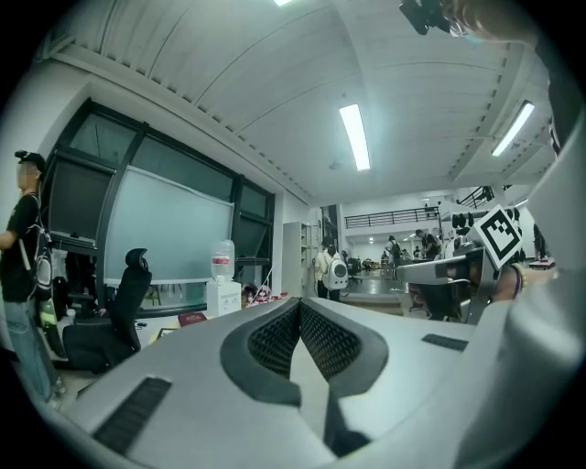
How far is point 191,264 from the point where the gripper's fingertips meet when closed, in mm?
1981

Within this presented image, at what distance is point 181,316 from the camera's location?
2.015 ft

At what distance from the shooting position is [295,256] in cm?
247.6

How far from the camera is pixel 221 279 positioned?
49.81 inches

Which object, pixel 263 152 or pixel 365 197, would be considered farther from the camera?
pixel 365 197

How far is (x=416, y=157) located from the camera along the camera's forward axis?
5.820 feet

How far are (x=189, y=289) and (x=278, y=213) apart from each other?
205.3 centimetres

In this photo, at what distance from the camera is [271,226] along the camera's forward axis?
2.833m

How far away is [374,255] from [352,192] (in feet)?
17.089

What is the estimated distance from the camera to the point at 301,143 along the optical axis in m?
1.906

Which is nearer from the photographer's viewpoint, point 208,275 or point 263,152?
point 208,275

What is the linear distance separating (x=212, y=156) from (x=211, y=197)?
61.7 cm

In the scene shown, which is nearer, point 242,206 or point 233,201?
point 233,201

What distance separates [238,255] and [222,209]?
2.764 ft

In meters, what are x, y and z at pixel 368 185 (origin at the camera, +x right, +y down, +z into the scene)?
(1.710, -1.131, 2.947)

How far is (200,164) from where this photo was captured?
1.693m

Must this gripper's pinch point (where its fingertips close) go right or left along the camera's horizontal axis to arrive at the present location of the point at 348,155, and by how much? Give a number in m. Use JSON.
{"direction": "right", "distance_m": 0.885}

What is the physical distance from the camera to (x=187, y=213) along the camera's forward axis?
150.7cm

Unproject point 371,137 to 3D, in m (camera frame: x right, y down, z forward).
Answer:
(1.099, -1.395, 1.637)

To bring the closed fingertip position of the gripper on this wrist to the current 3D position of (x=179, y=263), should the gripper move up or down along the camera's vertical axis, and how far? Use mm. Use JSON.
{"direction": "down", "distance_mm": 309}

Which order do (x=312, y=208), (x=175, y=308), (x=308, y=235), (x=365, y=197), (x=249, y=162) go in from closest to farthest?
(x=175, y=308)
(x=249, y=162)
(x=308, y=235)
(x=365, y=197)
(x=312, y=208)

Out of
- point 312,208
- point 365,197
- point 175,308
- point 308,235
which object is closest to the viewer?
point 175,308

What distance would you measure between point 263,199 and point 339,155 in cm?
173.3

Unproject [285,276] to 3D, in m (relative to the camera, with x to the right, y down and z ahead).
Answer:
(-0.192, 0.792, 2.507)

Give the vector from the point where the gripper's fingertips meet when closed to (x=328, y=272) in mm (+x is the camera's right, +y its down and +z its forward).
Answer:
(447, 490, 1758)

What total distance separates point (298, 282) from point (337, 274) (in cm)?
80.0

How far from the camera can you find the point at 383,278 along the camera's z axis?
15.415ft
